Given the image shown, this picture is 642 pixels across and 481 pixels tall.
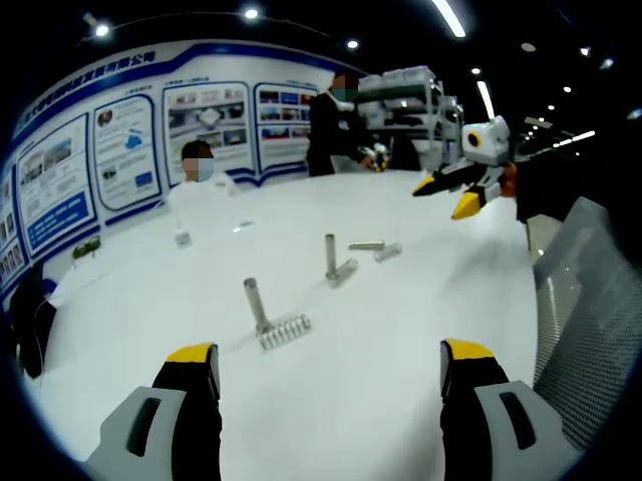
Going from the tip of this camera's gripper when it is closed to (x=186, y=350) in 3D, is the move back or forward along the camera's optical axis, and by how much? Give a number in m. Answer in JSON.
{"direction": "back", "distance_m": 0.033}

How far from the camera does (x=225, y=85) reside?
1550 millimetres

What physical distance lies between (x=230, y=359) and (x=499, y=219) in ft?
2.258

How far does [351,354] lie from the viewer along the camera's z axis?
0.166 metres

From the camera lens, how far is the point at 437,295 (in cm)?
22.4

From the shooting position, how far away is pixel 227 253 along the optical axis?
36.3 cm

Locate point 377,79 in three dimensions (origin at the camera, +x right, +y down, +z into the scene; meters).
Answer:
(0.641, -2.064, 1.984)

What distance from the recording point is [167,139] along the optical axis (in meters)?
1.385

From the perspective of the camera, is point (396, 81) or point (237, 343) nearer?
point (237, 343)

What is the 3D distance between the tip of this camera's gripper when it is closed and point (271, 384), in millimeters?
74

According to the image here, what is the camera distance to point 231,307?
0.749 feet

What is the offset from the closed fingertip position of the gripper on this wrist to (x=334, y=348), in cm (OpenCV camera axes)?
(0.4, 3.2, 5.8)

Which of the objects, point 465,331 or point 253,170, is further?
point 253,170

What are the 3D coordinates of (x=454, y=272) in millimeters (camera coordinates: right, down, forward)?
(184, 37, 263)

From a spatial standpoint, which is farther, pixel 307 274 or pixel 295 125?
pixel 295 125

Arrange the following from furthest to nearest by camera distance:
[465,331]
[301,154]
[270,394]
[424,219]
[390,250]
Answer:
1. [301,154]
2. [424,219]
3. [390,250]
4. [465,331]
5. [270,394]

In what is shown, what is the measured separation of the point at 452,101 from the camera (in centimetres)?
206.6

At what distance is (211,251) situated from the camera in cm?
37.5

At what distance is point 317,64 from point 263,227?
2.950m

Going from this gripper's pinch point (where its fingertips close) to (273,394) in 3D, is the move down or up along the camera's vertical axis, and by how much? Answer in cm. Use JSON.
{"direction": "down", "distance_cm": 5.5}

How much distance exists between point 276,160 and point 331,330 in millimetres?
2447

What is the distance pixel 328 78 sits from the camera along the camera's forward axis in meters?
2.317

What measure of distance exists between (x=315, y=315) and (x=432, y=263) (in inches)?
7.64

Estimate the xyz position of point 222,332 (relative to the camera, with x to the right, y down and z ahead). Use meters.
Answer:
(-0.109, 0.090, 0.191)

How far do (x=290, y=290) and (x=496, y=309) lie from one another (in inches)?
10.07

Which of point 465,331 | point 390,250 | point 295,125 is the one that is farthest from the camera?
point 295,125

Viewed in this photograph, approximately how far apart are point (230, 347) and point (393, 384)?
15.0 centimetres
